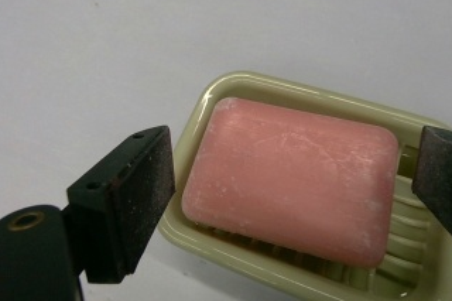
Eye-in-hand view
**One statement says the soap dish located at (x=417, y=274) is right of the image centre; another says it is left. Which should be accepted, the second or the first?**
the first

**Suppose the soap dish located at (x=417, y=274) gets flicked horizontally so it leaves the picture as soon as possible. Does it go right or left?**
right

